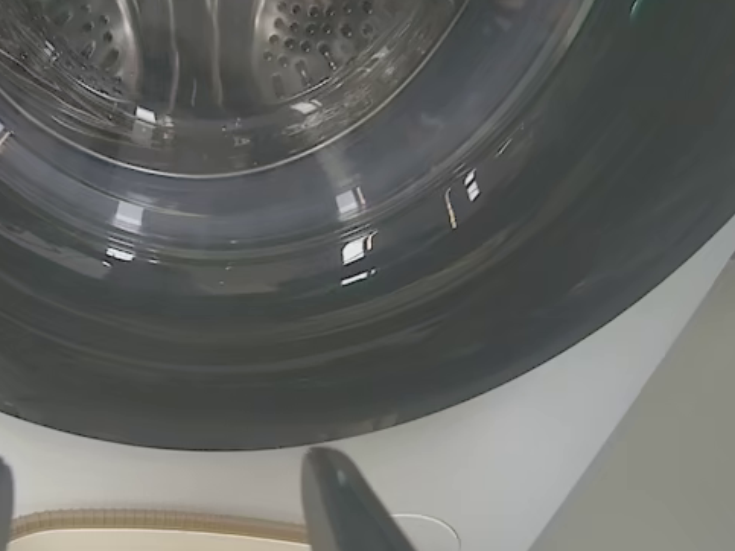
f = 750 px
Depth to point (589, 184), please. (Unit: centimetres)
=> Somewhere near 34.9 cm.
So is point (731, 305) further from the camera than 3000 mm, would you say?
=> no
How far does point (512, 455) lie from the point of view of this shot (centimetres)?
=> Roughly 49.3 cm.
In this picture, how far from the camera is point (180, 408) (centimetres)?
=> It's about 35.7 cm away.
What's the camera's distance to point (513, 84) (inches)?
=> I'd say 14.1 in.
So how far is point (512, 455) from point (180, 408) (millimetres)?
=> ~231 mm
